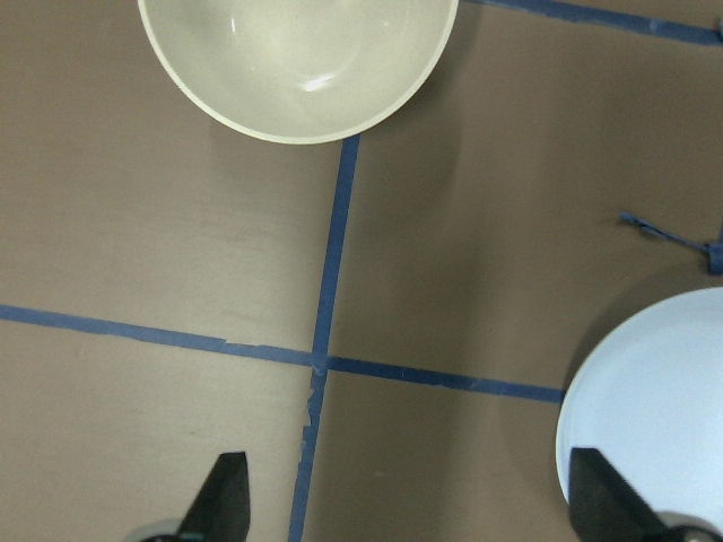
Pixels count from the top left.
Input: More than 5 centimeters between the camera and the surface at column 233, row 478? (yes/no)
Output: yes
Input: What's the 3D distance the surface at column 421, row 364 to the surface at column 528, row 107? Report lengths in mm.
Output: 184 millimeters
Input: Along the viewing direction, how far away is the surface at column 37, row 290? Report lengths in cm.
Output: 36.0 centimeters
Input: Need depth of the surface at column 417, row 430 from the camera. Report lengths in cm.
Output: 37.9 centimeters
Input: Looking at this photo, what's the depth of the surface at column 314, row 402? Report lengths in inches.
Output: 14.8 inches
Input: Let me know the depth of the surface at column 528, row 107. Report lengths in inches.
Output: 13.2 inches
